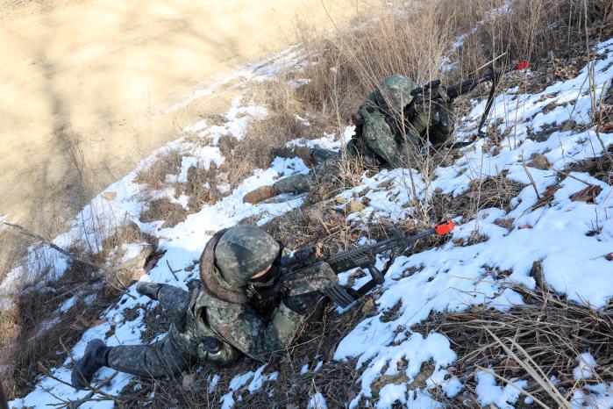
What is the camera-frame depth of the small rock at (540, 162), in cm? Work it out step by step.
Edge pixels: (528, 160), (550, 166)
Physical span across the line of sight: about 14.7 cm
Span in pixels = sqrt((550 - 528)^2 + (166 - 160)^2) = 23 px
Focal length: about 420 px
Distance from the camera = focal length * physical span / span in pixels = 420 * 14.7 / 23 = 268.4 cm
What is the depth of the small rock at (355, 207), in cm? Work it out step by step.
Edge pixels: (344, 210), (363, 204)
Physical span across the line of sight: about 16.4 cm
Span in pixels = sqrt((363 - 344)^2 + (210 - 204)^2) = 20 px
Distance from the camera = focal length * physical span / span in pixels = 420 * 16.4 / 20 = 344.4 cm
